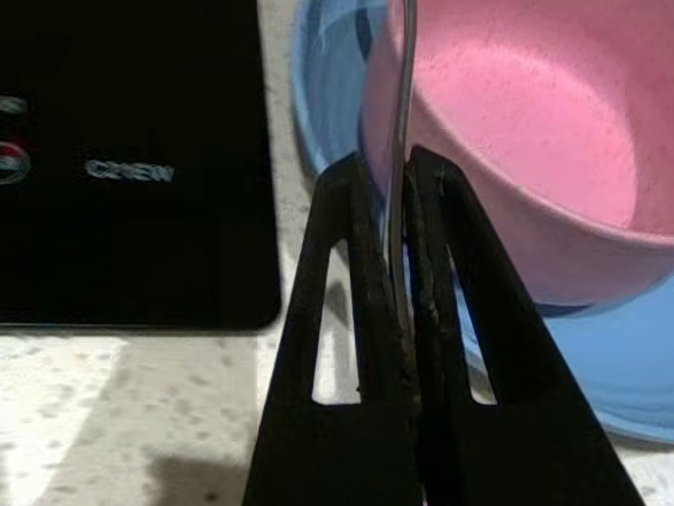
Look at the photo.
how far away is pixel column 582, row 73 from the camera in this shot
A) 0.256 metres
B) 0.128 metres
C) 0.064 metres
A) 0.256 metres

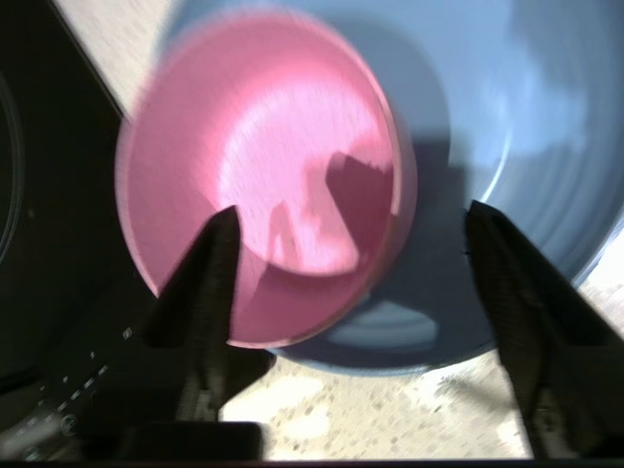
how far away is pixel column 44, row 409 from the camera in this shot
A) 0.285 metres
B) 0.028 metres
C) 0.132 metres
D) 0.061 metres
A) 0.285 metres

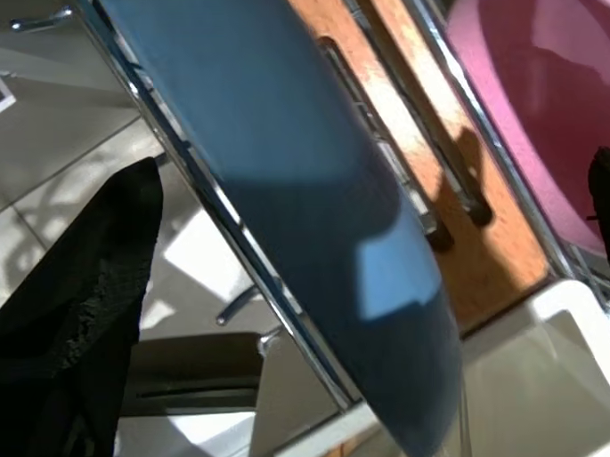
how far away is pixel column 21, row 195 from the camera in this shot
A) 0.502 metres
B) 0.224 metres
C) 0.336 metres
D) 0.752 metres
D) 0.752 metres

